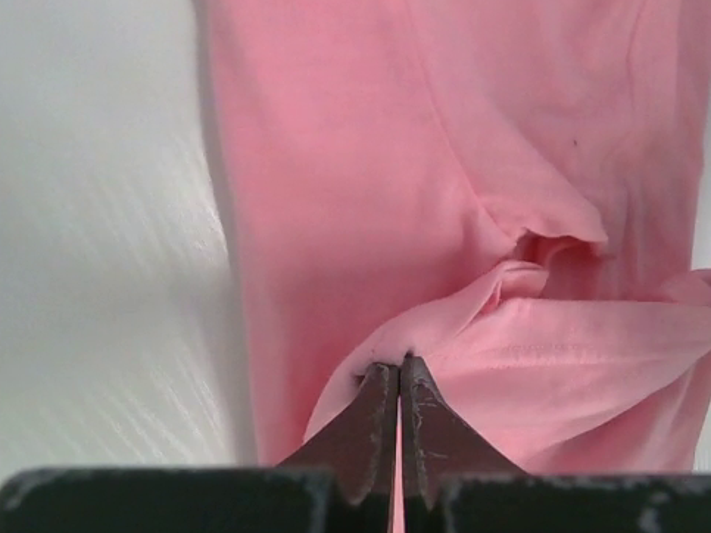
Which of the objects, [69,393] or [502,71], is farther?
[502,71]

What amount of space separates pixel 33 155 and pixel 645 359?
20.5 cm

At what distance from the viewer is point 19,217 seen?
142 mm

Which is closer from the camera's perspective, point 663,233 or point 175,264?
point 175,264

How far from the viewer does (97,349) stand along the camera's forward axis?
0.511 feet

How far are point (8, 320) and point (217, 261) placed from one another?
53 millimetres

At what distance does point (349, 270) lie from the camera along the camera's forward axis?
183 millimetres

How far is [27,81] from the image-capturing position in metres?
0.138

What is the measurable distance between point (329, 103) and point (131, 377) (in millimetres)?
97

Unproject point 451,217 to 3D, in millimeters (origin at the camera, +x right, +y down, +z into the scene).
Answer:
(32, -17, 194)

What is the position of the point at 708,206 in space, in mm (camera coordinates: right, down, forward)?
(178, -31, 273)

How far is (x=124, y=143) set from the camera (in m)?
0.149

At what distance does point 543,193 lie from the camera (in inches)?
7.89

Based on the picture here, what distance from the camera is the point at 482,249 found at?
7.77 inches

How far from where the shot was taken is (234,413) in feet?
0.580

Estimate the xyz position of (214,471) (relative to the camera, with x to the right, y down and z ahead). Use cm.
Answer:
(-0.8, 1.2, 3.4)

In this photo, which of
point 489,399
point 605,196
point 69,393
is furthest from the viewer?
point 605,196

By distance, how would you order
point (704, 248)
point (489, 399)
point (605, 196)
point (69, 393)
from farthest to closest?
point (704, 248)
point (605, 196)
point (489, 399)
point (69, 393)

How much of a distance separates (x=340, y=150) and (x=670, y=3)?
16.1 centimetres

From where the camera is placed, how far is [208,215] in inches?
6.40

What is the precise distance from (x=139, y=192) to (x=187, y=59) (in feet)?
0.120

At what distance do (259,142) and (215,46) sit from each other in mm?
27

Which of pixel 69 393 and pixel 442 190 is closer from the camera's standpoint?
pixel 69 393
